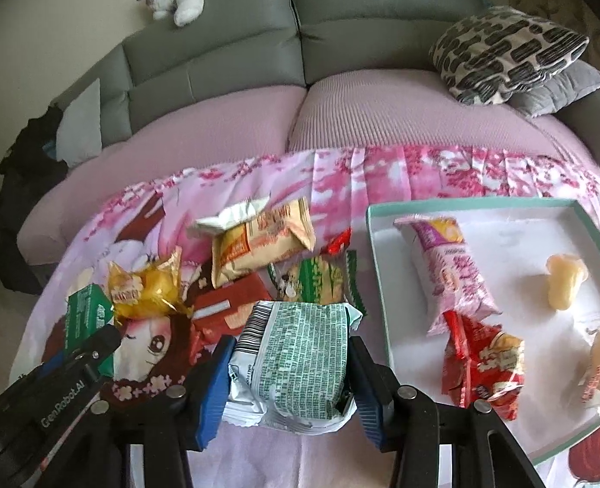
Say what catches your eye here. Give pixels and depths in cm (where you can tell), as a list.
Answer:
- pink packet (451,273): 16.0 cm
- red packet (482,363): 11.3 cm
- yellow packet (145,290): 20.5 cm
- beige packet (262,242): 22.2 cm
- pale yellow snack (564,281)
- red box (227,307): 18.6 cm

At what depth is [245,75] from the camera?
0.780 meters

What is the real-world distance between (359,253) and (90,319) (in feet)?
0.732

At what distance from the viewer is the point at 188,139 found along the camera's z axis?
55.4 cm

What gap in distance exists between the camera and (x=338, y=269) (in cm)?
20.0

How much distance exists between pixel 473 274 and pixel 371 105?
418 millimetres

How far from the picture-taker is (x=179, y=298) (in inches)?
8.99

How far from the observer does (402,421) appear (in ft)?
0.207

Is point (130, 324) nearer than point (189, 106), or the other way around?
point (130, 324)

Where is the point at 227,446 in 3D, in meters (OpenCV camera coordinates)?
(-0.050, 0.140, 0.142)

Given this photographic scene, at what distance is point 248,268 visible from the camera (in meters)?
0.230

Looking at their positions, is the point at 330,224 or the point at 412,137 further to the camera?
the point at 412,137

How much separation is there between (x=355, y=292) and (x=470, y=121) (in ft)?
1.363

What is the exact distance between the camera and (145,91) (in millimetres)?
853

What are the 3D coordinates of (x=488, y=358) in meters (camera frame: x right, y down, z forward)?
(0.107, 0.060, 0.112)

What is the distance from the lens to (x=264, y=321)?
115mm

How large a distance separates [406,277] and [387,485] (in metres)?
0.158

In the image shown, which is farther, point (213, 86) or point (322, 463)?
point (213, 86)
